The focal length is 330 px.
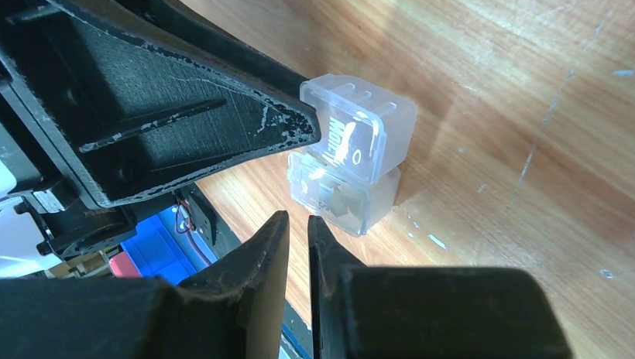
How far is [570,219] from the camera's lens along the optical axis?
9.6 cm

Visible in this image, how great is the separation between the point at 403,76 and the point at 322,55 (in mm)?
41

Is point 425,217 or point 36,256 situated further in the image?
point 36,256

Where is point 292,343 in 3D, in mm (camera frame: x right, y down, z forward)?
(-28, 180, 361)

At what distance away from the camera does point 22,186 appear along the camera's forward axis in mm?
109

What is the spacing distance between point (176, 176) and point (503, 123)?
11.2 cm

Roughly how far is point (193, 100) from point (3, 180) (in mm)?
73

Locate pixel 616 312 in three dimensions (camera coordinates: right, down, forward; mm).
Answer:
(87, 39, 98)

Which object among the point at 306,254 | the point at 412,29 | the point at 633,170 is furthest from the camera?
the point at 306,254

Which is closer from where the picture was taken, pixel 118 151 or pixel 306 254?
pixel 118 151

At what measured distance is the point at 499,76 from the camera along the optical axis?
3.66 inches

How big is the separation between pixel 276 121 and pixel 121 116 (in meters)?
0.054

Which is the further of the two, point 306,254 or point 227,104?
point 306,254

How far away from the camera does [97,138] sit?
108 mm

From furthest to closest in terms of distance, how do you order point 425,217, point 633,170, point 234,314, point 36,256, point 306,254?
point 36,256, point 306,254, point 425,217, point 633,170, point 234,314

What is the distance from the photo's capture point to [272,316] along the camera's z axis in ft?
0.333

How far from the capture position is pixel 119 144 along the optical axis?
0.116 metres

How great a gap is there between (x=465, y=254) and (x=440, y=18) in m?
0.086

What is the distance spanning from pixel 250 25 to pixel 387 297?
0.549ft

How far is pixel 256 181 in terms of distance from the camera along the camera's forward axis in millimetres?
249

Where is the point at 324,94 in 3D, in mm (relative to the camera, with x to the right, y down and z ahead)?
(3, -30, 116)

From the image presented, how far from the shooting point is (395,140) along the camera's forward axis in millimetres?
114

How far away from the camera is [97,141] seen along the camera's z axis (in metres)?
0.108
